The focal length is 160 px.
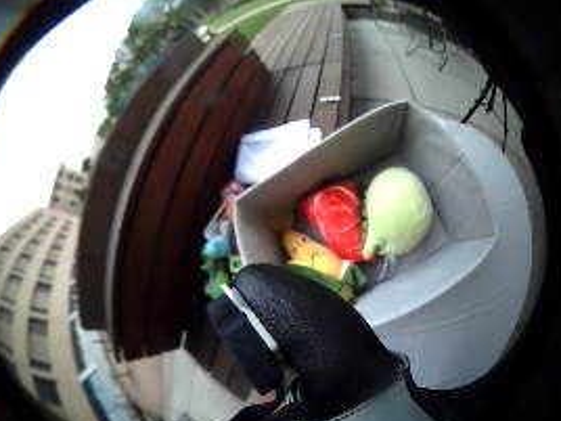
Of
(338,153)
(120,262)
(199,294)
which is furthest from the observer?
(199,294)

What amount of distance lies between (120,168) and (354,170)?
1.11 meters

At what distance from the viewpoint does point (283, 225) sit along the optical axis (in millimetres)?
384

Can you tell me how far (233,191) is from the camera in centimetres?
81.7

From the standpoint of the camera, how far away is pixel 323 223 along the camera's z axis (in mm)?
322

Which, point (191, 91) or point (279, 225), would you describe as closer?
point (279, 225)

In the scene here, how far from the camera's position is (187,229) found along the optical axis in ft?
2.64

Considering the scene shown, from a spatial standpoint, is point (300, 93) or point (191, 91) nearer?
point (191, 91)

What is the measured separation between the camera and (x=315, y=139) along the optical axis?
0.78 meters

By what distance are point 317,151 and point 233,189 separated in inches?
24.75

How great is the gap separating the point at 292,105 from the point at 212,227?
0.90 m

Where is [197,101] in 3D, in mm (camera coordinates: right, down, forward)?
(-436, -633, 724)

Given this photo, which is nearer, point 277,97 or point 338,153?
point 338,153

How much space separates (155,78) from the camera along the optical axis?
0.64 meters

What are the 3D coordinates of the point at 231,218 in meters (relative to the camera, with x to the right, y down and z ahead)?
(-0.242, 0.043, 0.785)

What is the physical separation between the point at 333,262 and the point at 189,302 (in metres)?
1.00

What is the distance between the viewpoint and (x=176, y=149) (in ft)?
2.28

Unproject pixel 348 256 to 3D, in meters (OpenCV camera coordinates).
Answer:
(0.130, 0.085, 0.298)

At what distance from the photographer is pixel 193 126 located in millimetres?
742

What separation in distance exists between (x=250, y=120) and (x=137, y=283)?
126.7cm

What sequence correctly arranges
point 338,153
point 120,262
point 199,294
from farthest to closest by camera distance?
point 199,294 → point 120,262 → point 338,153

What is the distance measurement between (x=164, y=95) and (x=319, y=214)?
1.17 meters

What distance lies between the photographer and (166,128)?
2.035 feet
